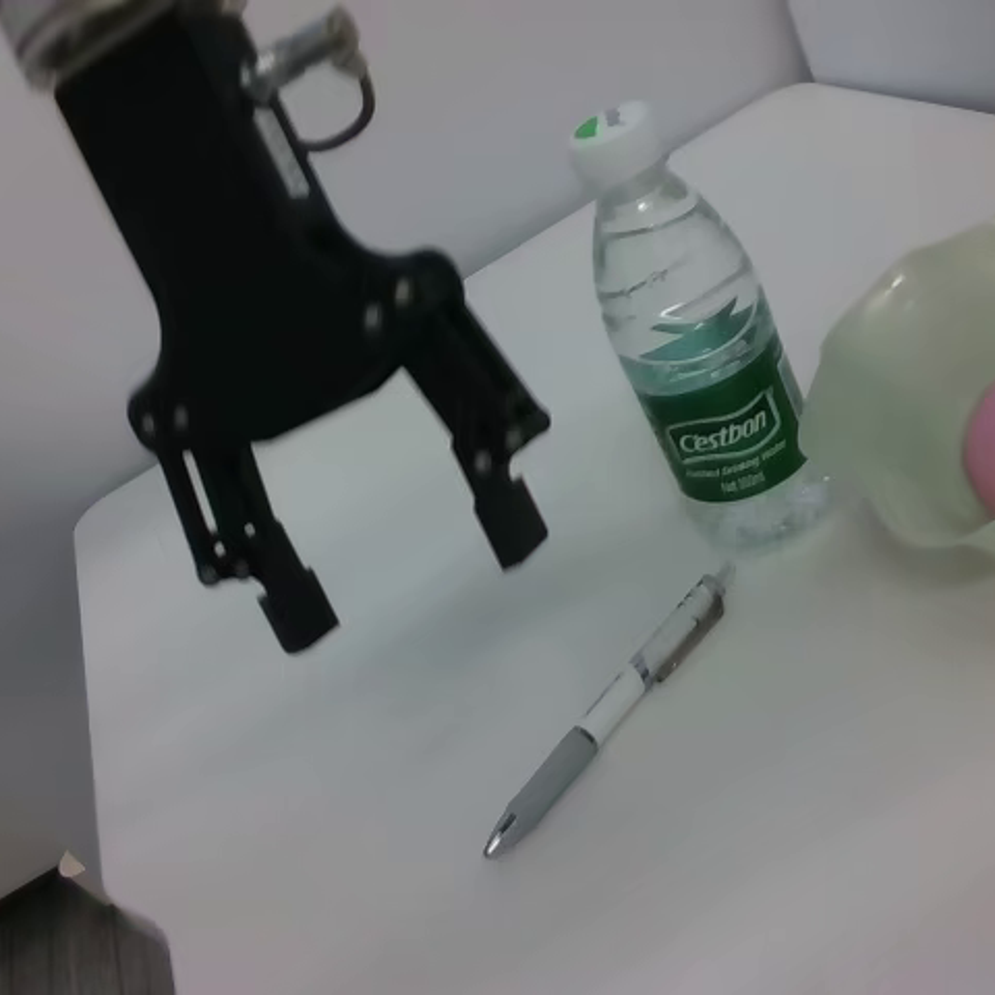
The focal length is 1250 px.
How far does the bottle near x=703, y=363 extend at its longest? Roughly is fine. Don't use digits. Answer: One hundred seventy-eight millimetres.
how wide would u say the bottle near x=703, y=363 is
Roughly is fine. Don't use digits. Answer: Fifty-seven millimetres.
Estimate depth: the fruit plate near x=896, y=446. Roughly is fine. Don't use digits. Answer: Four hundred seventy millimetres.
Tell me the distance between the camera and the pen near x=606, y=716. Roughly is fine. Don't use digits. Answer: Four hundred fifty-four millimetres.
